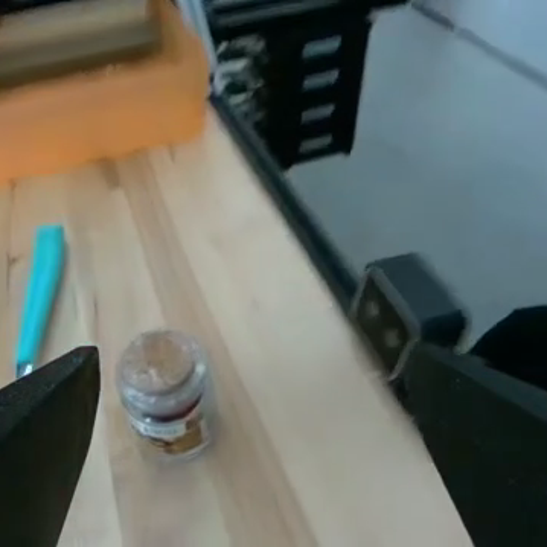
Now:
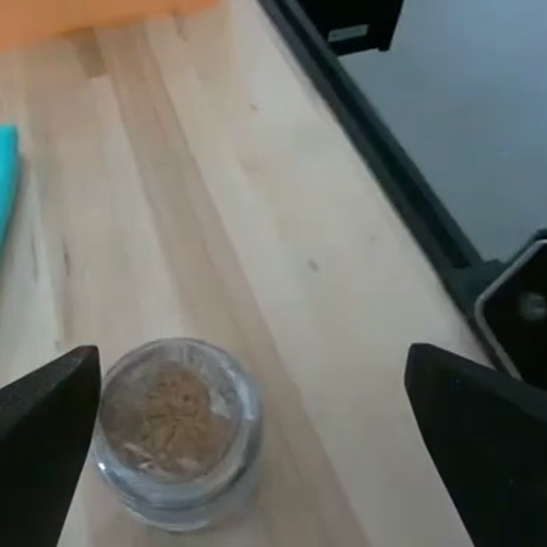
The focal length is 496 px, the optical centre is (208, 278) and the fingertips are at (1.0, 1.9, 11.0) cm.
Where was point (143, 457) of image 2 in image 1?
[140, 379]
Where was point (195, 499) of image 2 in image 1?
[164, 405]
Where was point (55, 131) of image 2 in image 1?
[87, 227]
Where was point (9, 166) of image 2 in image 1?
[58, 250]
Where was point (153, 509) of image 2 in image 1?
[144, 415]
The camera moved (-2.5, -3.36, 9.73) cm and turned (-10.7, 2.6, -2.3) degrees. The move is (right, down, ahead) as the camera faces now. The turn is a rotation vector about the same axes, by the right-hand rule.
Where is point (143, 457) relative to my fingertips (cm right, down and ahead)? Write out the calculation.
Same point in image 1: (140, 379)
Lens distortion: small
Without the rotation = (140, 379) rotated by (10.7, -2.6, 2.3) degrees = (116, 282)
Shift in y = 282 - 457 = -175 px
Pixels from centre = 282 - 278 = 4 px
Depth = (focal length * move down - pixels from centre * move ahead) / shift = (496 * (-3.36) - 4 * 9.73) / (-175) = (-1666.56 - 38.92) / (-175) = -1705.48 / (-175) = 9.7 cm
Right of the camera = (x - centre x) * depth / focal length = (143 - 208) * 9.7 / 496 = -1.3 cm
Down from the camera = (y - centre y) * depth / focal length = (457 - 278) * 9.7 / 496 = 3.5 cm
Offset = (right, down, depth) - fingertips = (-1.3, 3.5, 9.7) - (1.0, 1.9, 11.0) = (-2.3, 1.6, -1.3) cm
Would closing now pinch that exact spot? maybe
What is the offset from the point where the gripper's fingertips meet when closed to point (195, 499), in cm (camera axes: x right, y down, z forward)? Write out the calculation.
Same point in image 1: (164, 405)
Lens distortion: small
Without the rotation = (164, 405) rotated by (10.7, -2.6, 2.3) degrees = (140, 308)
Shift in y = 308 - 499 = -191 px
Pixels from centre = 308 - 278 = 30 px
Depth = (focal length * move down - pixels from centre * move ahead) / shift = (496 * (-3.36) - 30 * 9.73) / (-191) = (-1666.56 - 291.9) / (-191) = -1958.46 / (-191) = 10.3 cm
Right of the camera = (x - centre x) * depth / focal length = (195 - 208) * 10.3 / 496 = -0.3 cm
Down from the camera = (y - centre y) * depth / focal length = (499 - 278) * 10.3 / 496 = 4.6 cm
Offset = (right, down, depth) - fingertips = (-0.3, 4.6, 10.3) - (1.0, 1.9, 11.0) = (-1.3, 2.7, -0.7) cm
Would closing now pinch that exact spot? no
